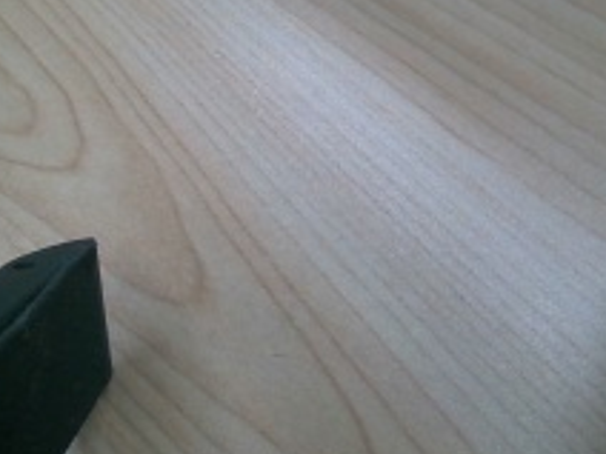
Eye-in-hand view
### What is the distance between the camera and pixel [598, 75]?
About 0.14 m.

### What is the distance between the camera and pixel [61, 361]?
About 0.08 m.

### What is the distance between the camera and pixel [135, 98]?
About 0.14 m.

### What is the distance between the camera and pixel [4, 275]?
About 0.08 m.

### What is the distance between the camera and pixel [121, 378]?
About 0.11 m.

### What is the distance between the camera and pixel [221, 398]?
About 0.11 m.

